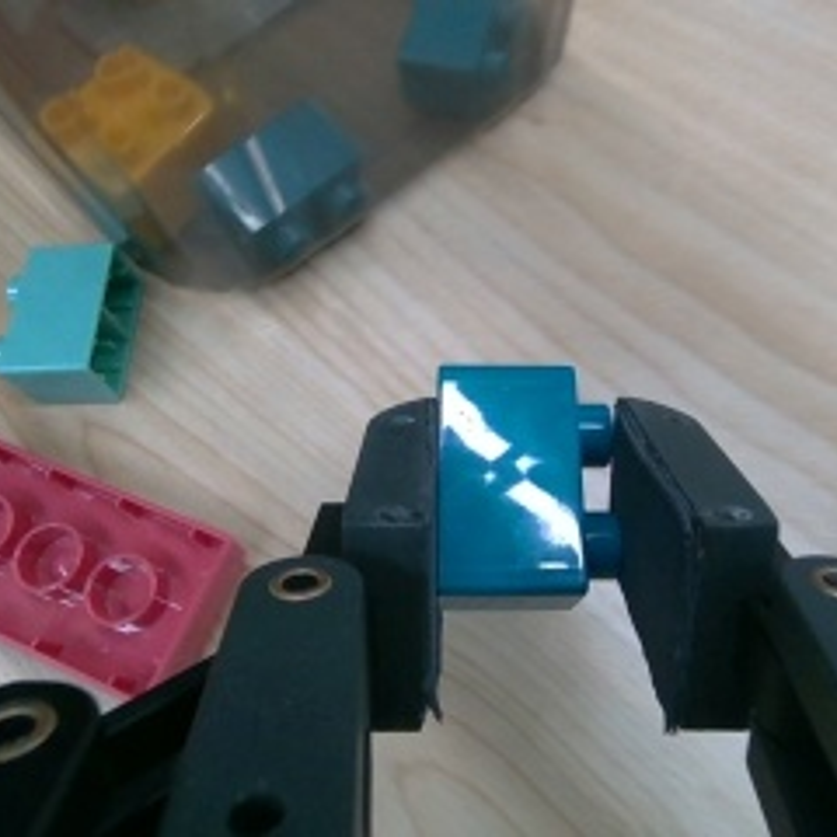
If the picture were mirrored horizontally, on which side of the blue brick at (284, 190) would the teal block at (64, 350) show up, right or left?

right

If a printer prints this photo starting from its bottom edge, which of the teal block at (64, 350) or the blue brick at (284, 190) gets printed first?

the teal block

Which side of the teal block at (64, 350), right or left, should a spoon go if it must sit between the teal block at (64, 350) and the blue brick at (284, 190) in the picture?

right

